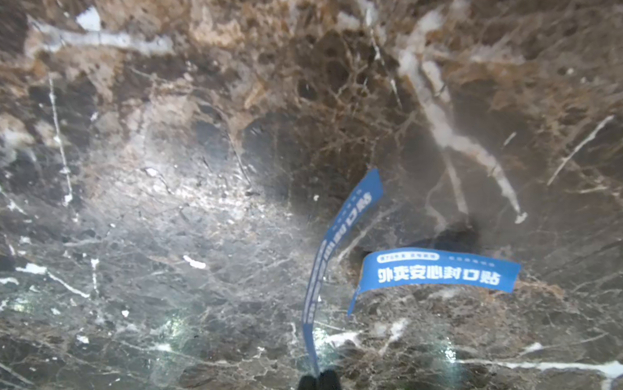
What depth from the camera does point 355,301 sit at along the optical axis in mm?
139

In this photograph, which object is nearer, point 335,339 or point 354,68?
point 354,68

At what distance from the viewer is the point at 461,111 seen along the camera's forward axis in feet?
0.339

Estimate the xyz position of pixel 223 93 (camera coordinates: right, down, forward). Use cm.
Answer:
(-2.9, -3.1, 10.2)

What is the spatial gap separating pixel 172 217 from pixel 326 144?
0.225 ft

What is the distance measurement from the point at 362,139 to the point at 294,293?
0.242ft

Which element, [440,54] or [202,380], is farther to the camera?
[202,380]

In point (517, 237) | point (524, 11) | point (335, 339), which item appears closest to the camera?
point (524, 11)

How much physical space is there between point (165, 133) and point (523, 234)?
14.7 cm

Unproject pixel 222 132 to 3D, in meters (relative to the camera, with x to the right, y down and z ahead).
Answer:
(-0.031, -0.020, 0.107)

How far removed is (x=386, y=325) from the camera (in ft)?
0.479

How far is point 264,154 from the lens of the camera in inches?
4.35

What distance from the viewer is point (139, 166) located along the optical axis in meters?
0.113

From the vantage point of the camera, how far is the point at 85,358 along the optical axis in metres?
0.159

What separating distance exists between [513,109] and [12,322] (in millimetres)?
241

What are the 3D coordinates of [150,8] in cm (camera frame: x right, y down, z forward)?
(-4.7, -5.1, 9.3)

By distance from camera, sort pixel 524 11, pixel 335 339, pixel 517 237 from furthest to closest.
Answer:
pixel 335 339
pixel 517 237
pixel 524 11

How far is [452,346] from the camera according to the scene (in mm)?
152

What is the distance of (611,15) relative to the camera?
0.091m

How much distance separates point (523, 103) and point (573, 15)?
0.025m

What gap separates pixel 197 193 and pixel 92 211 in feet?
0.145

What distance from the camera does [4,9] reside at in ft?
0.308

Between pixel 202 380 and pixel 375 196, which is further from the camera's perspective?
pixel 202 380
